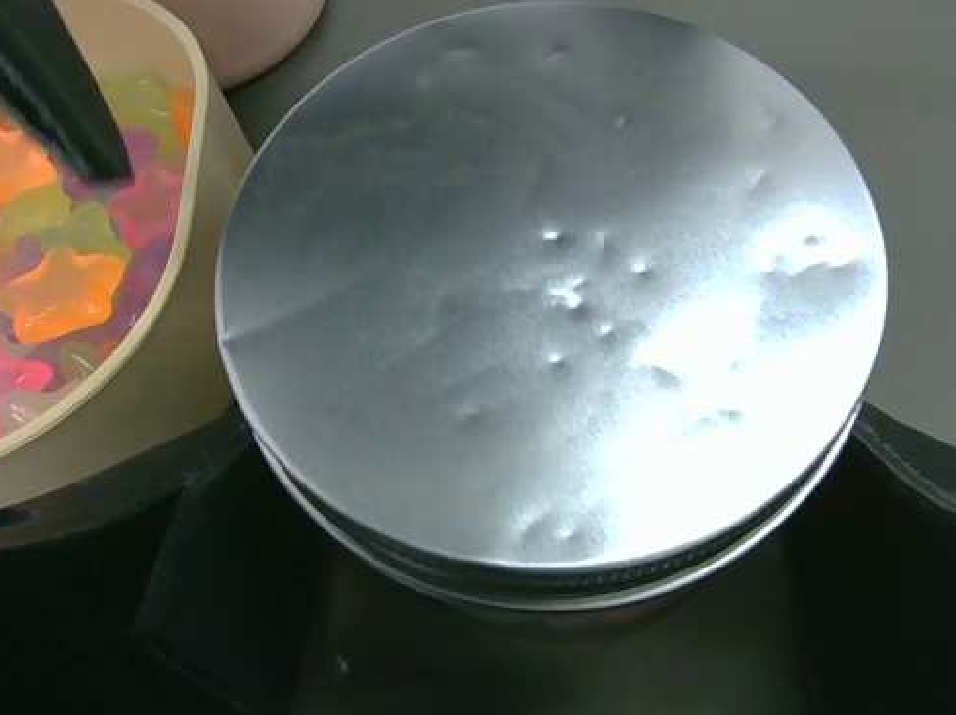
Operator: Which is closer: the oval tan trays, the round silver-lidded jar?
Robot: round silver-lidded jar
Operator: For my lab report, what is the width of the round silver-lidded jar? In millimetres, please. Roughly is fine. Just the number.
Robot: 75
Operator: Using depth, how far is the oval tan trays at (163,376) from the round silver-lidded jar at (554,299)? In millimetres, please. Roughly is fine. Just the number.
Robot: 71
